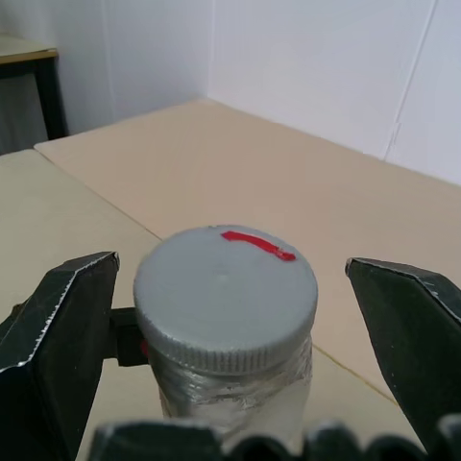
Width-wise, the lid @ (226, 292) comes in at 0.042m.
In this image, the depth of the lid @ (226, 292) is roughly 0.086m.
